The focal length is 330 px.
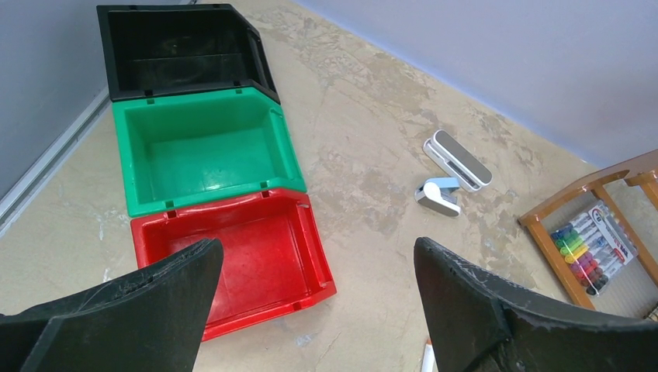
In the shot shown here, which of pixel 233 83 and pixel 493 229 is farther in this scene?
pixel 493 229

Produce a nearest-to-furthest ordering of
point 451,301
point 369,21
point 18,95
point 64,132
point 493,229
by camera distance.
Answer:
point 451,301, point 18,95, point 64,132, point 493,229, point 369,21

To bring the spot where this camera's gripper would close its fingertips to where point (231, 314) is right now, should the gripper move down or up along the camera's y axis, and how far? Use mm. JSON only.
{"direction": "down", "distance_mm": 111}

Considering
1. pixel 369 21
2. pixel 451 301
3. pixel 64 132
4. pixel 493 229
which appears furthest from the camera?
pixel 369 21

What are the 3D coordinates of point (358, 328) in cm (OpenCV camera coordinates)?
(2.9, 16.6, 39.5)

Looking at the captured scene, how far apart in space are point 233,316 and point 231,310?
15 mm

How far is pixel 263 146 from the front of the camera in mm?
437

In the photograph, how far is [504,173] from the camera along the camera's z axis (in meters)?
0.536

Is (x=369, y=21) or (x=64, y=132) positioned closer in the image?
(x=64, y=132)

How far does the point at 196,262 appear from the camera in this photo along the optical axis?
120mm

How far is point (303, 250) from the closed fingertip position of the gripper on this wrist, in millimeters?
243

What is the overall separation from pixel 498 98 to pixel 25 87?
644 millimetres

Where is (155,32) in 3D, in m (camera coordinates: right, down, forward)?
(-0.220, -0.193, 0.407)

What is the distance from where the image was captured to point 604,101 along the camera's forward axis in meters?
0.499

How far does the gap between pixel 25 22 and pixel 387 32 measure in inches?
17.65

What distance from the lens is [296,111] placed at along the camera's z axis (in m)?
0.469

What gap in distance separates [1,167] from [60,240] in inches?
4.20

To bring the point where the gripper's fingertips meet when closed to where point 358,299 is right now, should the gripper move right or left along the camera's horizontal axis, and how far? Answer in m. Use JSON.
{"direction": "right", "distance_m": 0.038}

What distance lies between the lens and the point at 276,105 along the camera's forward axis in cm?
41.1

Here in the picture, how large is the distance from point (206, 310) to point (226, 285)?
0.839 ft

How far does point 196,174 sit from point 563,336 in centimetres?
40.5

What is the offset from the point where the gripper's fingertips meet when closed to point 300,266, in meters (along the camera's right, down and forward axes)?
(-0.032, 0.067, 0.249)

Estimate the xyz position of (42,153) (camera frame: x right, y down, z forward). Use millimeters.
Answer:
(-346, -42, 390)

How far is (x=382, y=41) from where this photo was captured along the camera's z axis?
1.806 ft

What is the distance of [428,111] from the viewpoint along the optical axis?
1.758 ft

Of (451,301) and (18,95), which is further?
(18,95)

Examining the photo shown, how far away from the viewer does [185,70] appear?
0.442 metres
